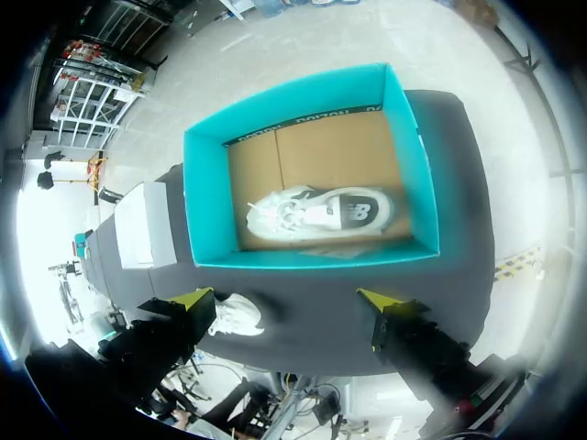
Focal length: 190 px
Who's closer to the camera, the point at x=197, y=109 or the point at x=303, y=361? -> the point at x=303, y=361
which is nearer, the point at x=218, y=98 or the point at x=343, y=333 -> the point at x=343, y=333
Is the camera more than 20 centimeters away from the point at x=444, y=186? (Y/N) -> Y
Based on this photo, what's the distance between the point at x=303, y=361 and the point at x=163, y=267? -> 60.3 centimeters
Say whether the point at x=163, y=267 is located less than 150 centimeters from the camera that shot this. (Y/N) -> Y
